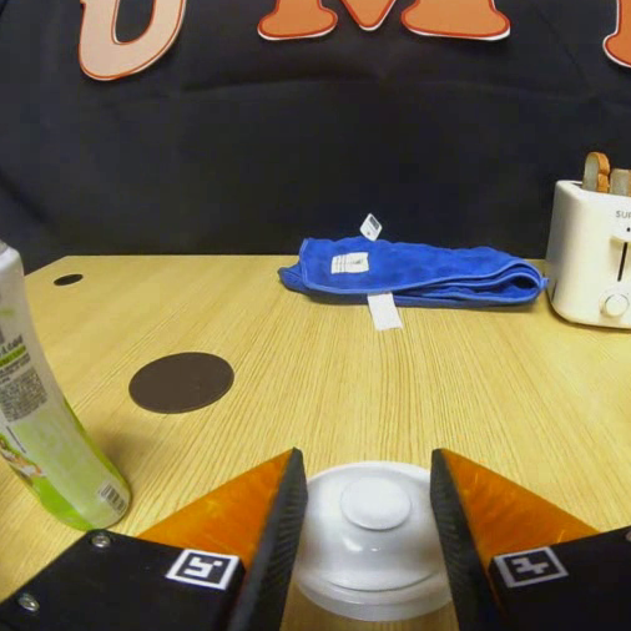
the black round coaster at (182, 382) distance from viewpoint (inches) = 12
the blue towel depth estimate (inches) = 21
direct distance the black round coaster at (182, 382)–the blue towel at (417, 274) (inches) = 13
